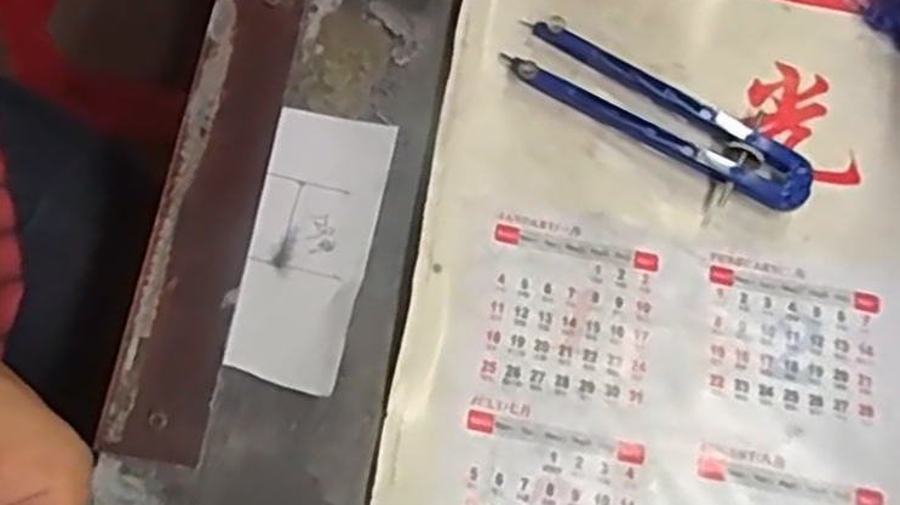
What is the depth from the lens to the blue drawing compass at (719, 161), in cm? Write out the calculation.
Edge pixels: (529, 33), (813, 185)
Physical size across the line of sight ≈ 13.0 cm
Apparent size = √((813 − 529)² + (185 − 33)²) = 322 px
Focal length ≈ 900 px
Depth = focal length × physical size ÷ apparent size = 900 × 13.0 ÷ 322 = 36.3 cm
